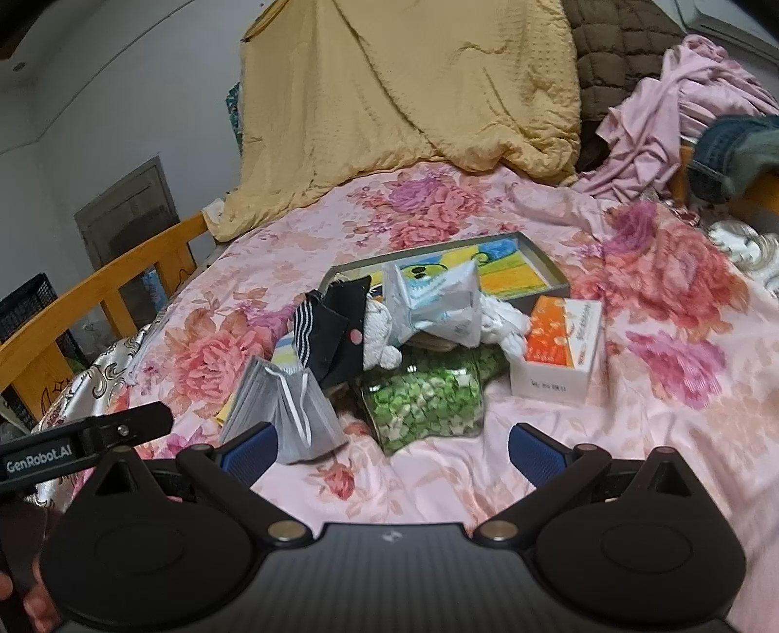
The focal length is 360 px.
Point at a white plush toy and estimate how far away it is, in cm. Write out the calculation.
Pixel: (377, 326)
Edge pixels: (381, 303), (383, 368)
Size in the image = sqrt((383 - 381)^2 + (368 - 303)^2) = 65 px
Actual size: about 5.2 cm
Depth = focal length * actual size / size in the image = 360 * 5.2 / 65 = 28.8 cm
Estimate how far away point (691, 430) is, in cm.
19.5
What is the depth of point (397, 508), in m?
0.250
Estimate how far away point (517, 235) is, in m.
0.600
